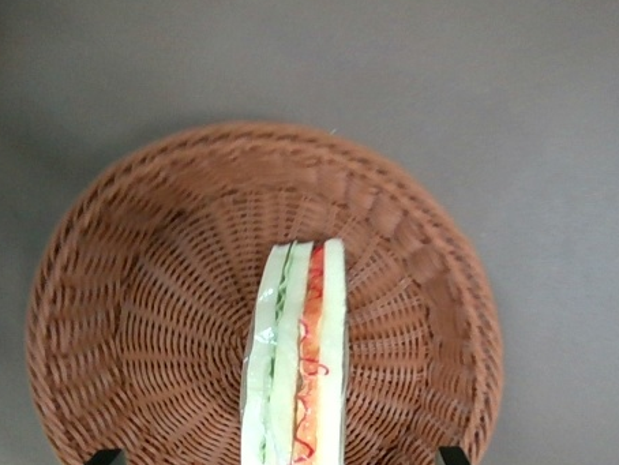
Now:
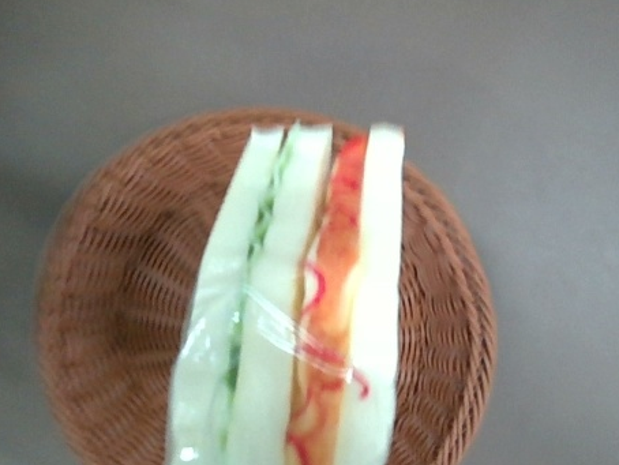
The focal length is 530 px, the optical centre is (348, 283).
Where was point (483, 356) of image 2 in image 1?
[484, 413]
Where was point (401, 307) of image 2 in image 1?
[407, 346]
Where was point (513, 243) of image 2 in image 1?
[530, 297]
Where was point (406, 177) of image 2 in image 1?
[436, 224]
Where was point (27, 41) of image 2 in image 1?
[58, 7]
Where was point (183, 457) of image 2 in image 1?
moved
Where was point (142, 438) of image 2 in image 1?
[124, 437]
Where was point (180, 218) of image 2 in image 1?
[192, 218]
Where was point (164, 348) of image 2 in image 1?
[159, 349]
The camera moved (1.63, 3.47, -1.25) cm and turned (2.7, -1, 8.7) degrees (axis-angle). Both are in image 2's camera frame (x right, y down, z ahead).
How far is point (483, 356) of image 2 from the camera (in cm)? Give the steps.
In image 1: (484, 413)
Lens distortion: small
With the camera's turn undone = (484, 413) rotated by (-2.7, 1, -8.7) degrees = (516, 417)
Disparity in y = 417 - 356 = 61 px
Pixels from centre = 417 - 283 = 134 px
Depth = (focal length × move down - pixels from centre × move ahead) / disparity = (530 × 3.47 - 134 × (-1.25)) / 61 = (1839.1 - (-167.5)) / 61 = 2006.6 / 61 = 32.9 cm
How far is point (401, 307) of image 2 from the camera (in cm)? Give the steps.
In image 1: (407, 346)
Lens distortion: small
With the camera's turn undone = (407, 346) rotated by (-2.7, 1, -8.7) degrees = (428, 361)
Disparity in y = 361 - 307 = 54 px
Pixels from centre = 361 - 283 = 78 px
Depth = (focal length × move down - pixels from centre × move ahead) / disparity = (530 × 3.47 - 78 × (-1.25)) / 54 = (1839.1 - (-97.5)) / 54 = 1936.6 / 54 = 35.9 cm
